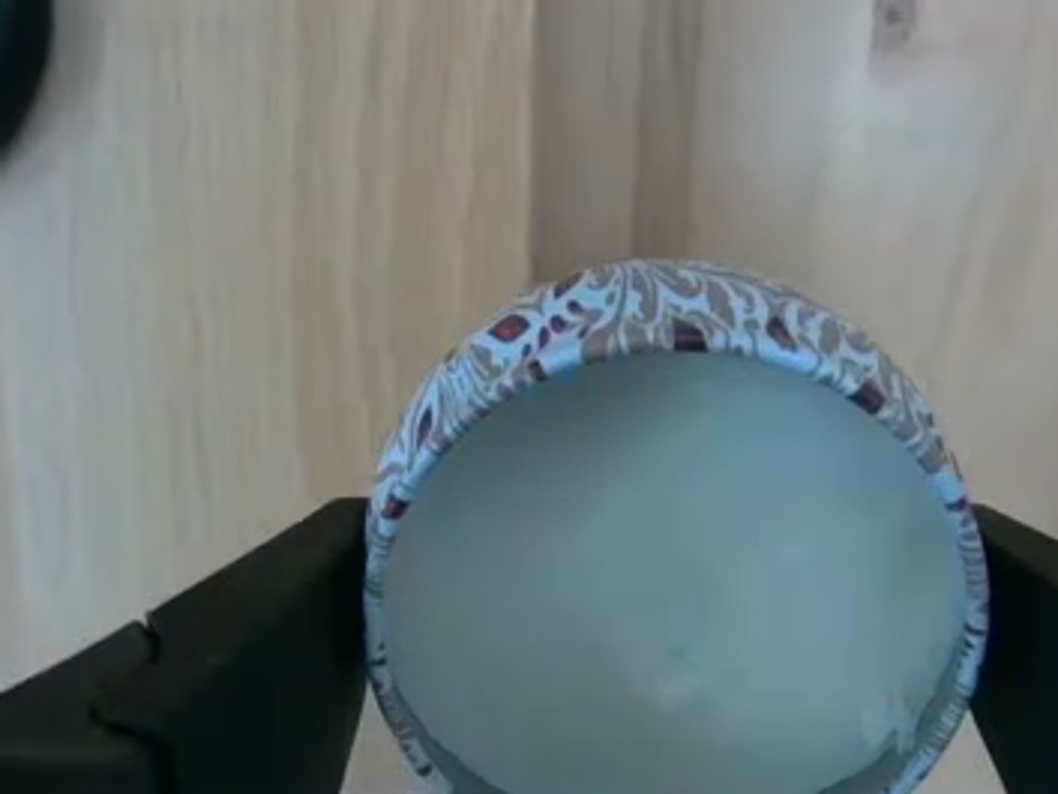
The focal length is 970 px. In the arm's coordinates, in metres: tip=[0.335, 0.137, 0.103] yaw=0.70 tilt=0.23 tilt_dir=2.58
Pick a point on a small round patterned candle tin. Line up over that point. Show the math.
Small round patterned candle tin: pixel (663, 588)
Where the gripper would land: (664, 543)
Gap right in the picture ≈ 0.000 m
Gap up in the picture ≈ 0.003 m
Picture right, in the arm's axes = (cos(yaw), sin(yaw)) = (cos(0.70), sin(0.70)) = (0.765, 0.644)
Picture up, in the arm's axes = (-sin(yaw), cos(yaw)) = (-0.644, 0.765)
Move = gap right × picture right + gap up × picture up = 0.000 × (0.765, 0.644) + 0.003 × (-0.644, 0.765) = (-0.002, 0.002) m
New position = tip + move = (0.335, 0.137) + (-0.002, 0.002) = (0.333, 0.139) m
Distance to move = √((-0.002)² + 0.002²) = 0.003 m
Lined up before moving (within 0.02 m)? 0.003 < 0.02, so yes
